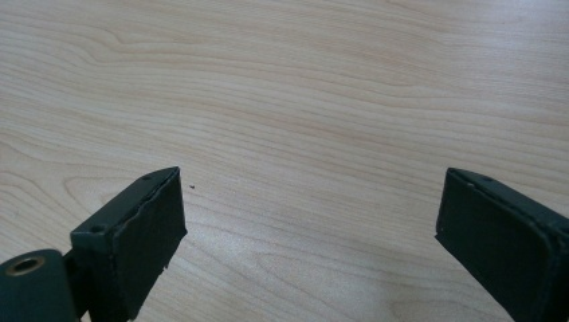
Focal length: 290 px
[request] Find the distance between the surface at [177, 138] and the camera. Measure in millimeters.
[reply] 170
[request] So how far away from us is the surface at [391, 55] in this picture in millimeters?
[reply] 196
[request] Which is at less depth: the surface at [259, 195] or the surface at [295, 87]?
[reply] surface at [259, 195]
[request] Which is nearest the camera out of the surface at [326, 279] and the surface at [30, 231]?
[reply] surface at [326, 279]
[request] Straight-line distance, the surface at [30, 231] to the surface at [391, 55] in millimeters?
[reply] 231
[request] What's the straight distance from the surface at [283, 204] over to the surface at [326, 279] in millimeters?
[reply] 39
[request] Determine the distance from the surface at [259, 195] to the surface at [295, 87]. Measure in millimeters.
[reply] 78
